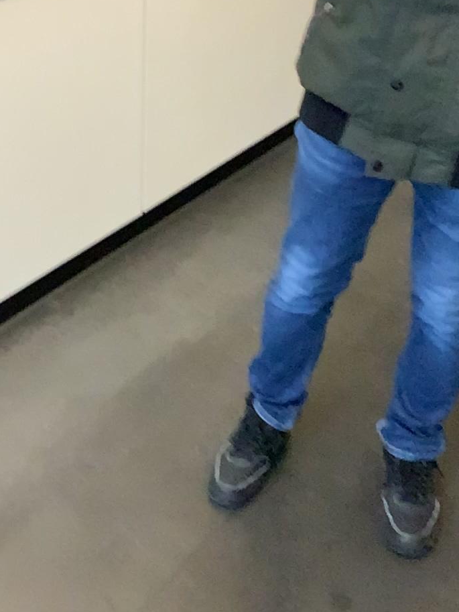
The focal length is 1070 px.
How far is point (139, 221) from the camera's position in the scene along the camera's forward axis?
290cm

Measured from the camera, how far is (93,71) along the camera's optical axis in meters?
2.46

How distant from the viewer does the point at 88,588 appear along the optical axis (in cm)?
189

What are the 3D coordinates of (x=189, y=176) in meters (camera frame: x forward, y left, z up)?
(2.99, 0.11, 0.36)

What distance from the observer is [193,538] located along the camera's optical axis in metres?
2.01

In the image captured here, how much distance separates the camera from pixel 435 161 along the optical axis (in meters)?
1.57

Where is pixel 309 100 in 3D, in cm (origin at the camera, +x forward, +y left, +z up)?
(164, -12, 32)

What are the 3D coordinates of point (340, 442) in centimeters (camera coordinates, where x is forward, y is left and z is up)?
(225, -23, -28)

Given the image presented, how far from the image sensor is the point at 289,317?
189 centimetres

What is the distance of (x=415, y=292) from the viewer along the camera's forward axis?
1.85 metres

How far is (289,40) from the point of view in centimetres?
318

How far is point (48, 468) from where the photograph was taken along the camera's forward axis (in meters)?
2.15
